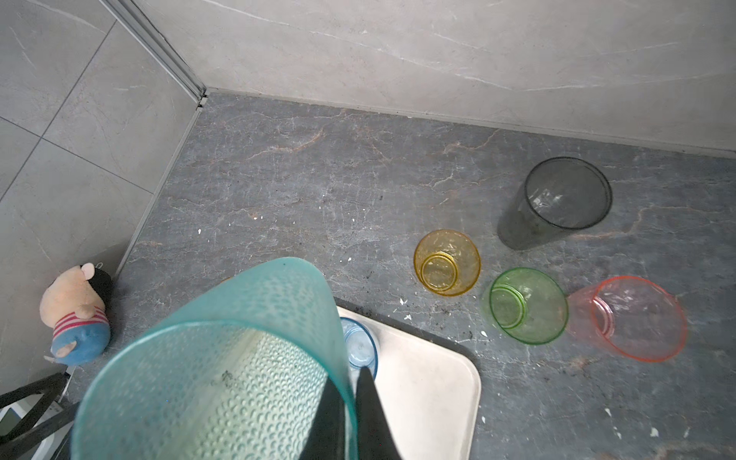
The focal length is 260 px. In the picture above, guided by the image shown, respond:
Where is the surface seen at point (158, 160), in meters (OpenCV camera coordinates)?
(-0.500, -0.169, 0.660)

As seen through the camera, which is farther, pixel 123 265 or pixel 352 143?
pixel 123 265

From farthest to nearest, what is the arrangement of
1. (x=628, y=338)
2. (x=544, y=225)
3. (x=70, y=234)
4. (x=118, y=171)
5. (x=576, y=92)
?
(x=118, y=171) > (x=70, y=234) > (x=576, y=92) > (x=628, y=338) > (x=544, y=225)

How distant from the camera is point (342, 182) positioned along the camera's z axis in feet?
1.66

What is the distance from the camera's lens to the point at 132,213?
632 millimetres

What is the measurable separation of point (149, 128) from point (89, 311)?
15.73 inches

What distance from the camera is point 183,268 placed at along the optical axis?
1.721ft

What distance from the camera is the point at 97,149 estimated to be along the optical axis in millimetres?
541

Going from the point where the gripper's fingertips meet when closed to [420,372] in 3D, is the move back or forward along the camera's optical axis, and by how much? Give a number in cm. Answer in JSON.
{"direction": "forward", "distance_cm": 28.9}

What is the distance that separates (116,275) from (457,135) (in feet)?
2.48

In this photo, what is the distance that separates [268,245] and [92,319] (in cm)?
34.7

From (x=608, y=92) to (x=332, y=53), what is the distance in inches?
17.35

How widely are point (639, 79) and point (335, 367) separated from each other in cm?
53.5

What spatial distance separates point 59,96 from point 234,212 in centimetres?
35.7

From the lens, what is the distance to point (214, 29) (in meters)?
0.51

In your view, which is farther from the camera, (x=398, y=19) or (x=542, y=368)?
(x=398, y=19)

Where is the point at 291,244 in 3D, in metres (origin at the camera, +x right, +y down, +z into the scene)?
(-0.120, 0.024, 0.490)

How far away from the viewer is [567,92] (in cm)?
39.8

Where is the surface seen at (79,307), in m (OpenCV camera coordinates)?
(-0.508, 0.133, 0.476)

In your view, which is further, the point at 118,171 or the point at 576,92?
the point at 118,171

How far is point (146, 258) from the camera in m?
0.55

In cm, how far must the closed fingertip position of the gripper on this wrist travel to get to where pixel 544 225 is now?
29.1

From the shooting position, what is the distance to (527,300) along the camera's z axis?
372 mm

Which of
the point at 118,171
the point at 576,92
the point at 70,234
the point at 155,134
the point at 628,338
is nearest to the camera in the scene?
the point at 628,338

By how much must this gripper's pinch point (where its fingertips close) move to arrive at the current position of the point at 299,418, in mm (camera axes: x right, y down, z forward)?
(-25, 27, 20)

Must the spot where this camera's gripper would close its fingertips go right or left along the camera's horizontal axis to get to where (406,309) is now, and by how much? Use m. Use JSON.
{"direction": "right", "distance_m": 0.083}

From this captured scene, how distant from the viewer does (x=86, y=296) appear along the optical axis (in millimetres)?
492
